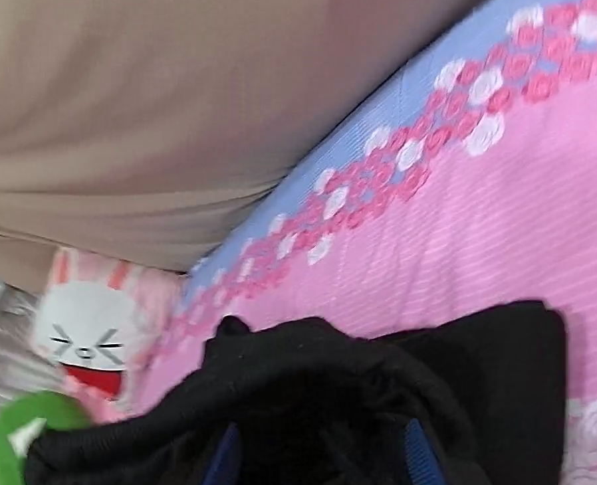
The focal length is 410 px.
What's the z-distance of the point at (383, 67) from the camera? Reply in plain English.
That's 41.7 centimeters.
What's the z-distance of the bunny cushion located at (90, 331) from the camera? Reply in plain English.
That's 84.1 centimeters.
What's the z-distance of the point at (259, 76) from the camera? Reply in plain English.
That's 41.3 centimeters.
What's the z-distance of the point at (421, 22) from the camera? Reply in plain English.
That's 36.4 centimeters.
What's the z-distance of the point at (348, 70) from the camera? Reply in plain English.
That's 41.6 centimeters.
